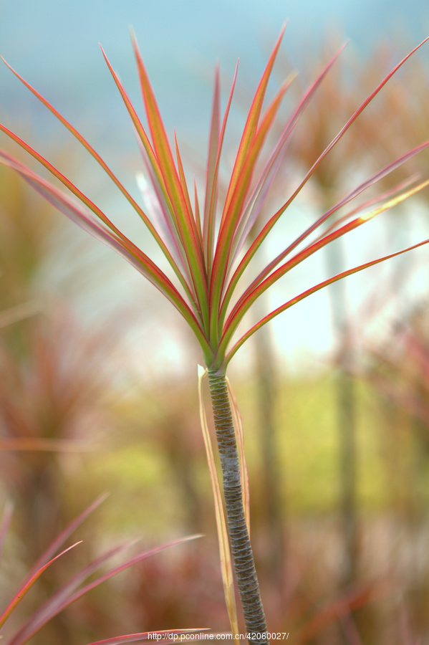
Operator: Please work out how wide the red-edged leaf at pixel (237, 190) is. Report lengths in millimetres.
Robot: 17 millimetres
Operator: Looking at this photo, what's the depth of the red-edged leaf at pixel (237, 190)? Report lengths in millimetres.
Robot: 641 millimetres
